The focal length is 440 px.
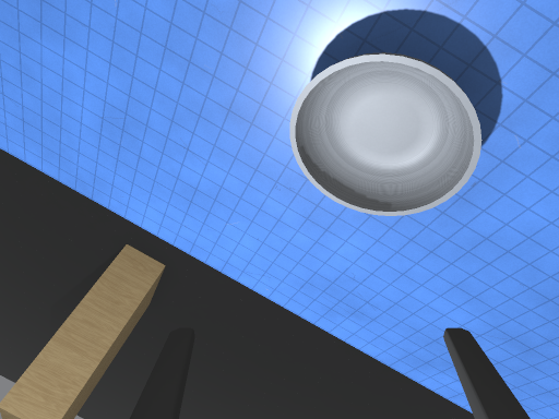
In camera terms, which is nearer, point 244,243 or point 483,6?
point 483,6

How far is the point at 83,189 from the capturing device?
0.347 meters

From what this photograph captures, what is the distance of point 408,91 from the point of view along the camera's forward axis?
20.3cm

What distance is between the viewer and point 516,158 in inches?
8.36

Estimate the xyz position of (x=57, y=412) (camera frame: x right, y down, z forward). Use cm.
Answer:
(-67.6, 62.0, 133.3)

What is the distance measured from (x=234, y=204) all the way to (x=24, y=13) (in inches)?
6.54

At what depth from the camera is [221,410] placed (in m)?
2.661

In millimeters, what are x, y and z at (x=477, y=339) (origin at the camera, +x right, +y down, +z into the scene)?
(141, 93, 311)

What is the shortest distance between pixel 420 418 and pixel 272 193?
197.5cm

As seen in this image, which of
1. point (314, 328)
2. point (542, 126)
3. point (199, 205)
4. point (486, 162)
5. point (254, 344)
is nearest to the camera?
point (542, 126)

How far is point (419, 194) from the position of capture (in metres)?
0.226

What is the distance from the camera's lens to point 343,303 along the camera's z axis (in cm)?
33.5

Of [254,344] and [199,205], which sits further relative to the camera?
[254,344]

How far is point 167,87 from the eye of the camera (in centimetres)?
25.3

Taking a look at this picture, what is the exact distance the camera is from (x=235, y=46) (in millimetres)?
222

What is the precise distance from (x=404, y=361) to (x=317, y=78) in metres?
0.261

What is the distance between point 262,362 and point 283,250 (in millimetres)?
1874
